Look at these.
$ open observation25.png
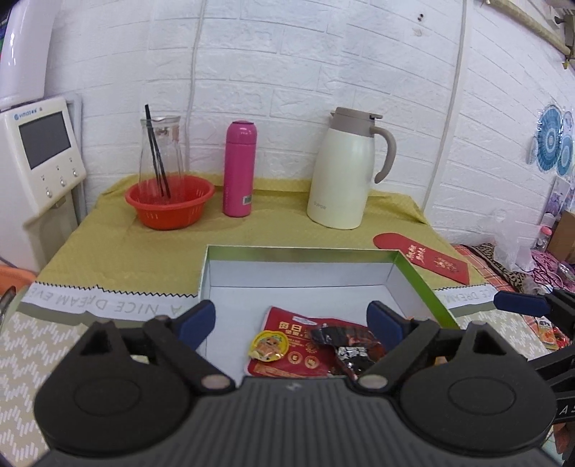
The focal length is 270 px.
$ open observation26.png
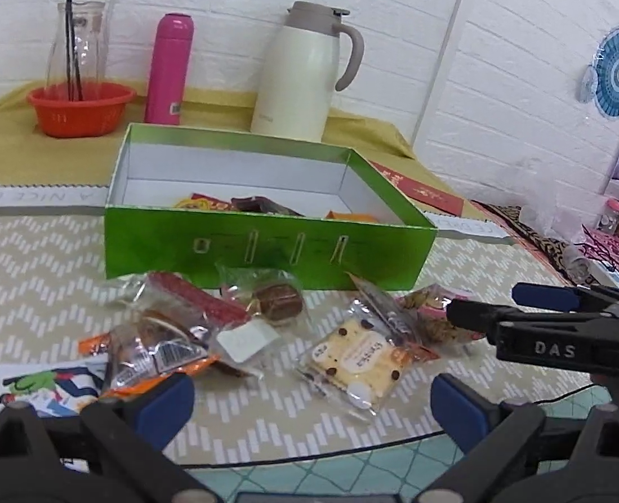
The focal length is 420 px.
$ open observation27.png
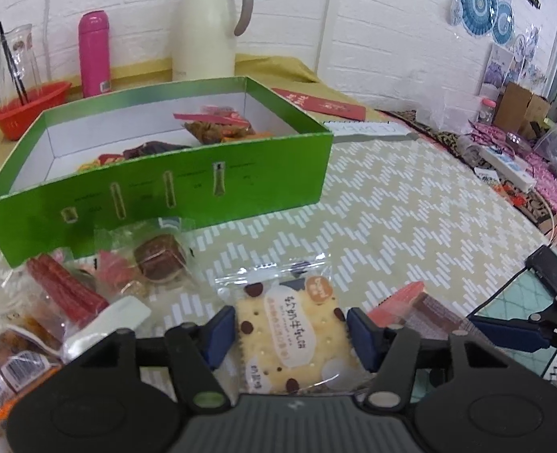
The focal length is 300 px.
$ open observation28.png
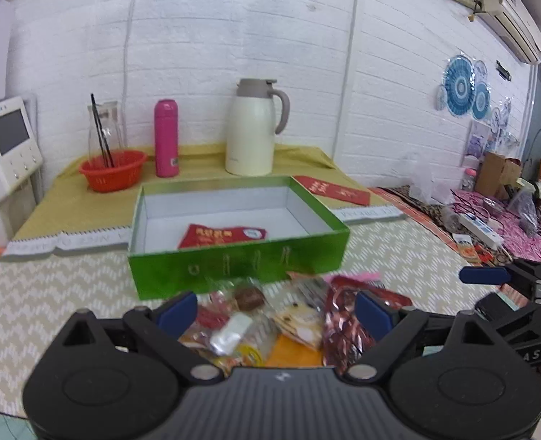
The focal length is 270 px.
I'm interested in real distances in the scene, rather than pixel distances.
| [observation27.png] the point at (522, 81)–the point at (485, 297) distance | 169.5 centimetres |
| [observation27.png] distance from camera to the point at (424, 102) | 76.7 centimetres |
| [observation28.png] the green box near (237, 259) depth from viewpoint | 30.2 centimetres |
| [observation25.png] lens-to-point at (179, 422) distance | 4.1 centimetres |
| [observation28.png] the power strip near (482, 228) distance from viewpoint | 70.7 centimetres |
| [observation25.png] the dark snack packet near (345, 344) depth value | 26.4 centimetres |
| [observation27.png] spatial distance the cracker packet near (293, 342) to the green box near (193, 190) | 12.5 centimetres |
